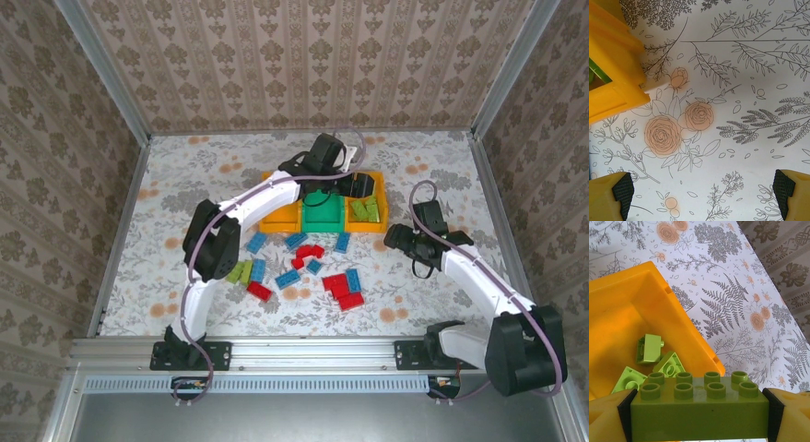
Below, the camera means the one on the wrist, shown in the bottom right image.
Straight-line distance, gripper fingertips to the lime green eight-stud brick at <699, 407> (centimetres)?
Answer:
Approximately 1.8 centimetres
